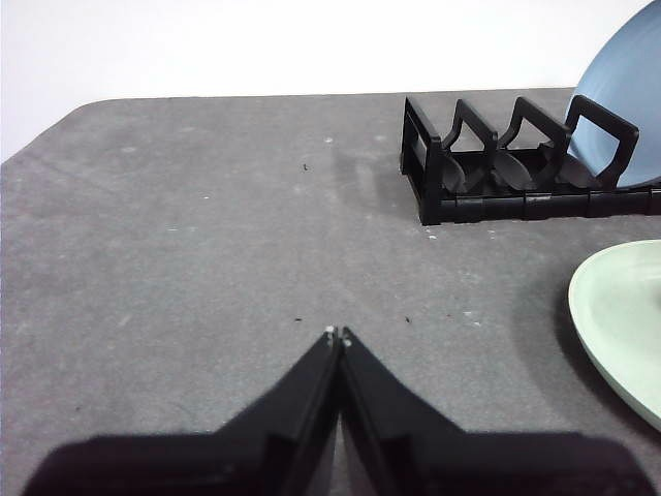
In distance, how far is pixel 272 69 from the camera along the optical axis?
0.733 metres

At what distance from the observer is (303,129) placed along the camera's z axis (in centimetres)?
61.8

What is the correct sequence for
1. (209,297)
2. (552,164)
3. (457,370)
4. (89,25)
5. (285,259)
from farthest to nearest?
(89,25), (552,164), (285,259), (209,297), (457,370)

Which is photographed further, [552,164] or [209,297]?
[552,164]

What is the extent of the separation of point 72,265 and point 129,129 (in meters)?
0.313

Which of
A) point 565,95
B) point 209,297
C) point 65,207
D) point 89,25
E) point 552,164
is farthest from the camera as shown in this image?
point 565,95

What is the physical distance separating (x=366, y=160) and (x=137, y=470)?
0.498 meters

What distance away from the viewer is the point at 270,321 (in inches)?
12.31

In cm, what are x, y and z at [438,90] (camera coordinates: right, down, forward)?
(16.4, -26.0, 77.1)

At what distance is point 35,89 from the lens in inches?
28.41

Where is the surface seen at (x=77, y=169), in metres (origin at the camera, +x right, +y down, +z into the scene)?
(-0.286, -0.087, 0.518)

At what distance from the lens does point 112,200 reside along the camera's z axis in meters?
0.456

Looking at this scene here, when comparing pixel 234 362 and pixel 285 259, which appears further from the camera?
pixel 285 259

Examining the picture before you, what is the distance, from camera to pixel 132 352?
291 millimetres

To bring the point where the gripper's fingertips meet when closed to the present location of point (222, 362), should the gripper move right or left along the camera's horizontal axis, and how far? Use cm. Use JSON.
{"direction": "left", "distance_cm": 7.0}

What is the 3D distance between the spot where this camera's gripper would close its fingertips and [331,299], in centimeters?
19.8

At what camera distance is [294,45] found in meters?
0.717

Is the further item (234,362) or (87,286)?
(87,286)

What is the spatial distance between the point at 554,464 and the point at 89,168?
22.29 inches

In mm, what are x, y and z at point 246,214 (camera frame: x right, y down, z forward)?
(-85, -32, 432)

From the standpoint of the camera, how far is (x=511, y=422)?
9.76 inches

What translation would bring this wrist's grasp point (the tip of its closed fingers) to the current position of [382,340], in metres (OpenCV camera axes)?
(0.028, 0.031, 0.165)

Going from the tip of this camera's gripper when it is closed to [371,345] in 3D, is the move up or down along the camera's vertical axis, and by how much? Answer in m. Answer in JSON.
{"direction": "down", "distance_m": 0.034}

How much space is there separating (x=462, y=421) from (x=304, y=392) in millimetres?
184

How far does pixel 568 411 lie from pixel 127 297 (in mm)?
290

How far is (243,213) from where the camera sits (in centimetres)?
43.4

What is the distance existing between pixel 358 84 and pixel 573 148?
387 mm
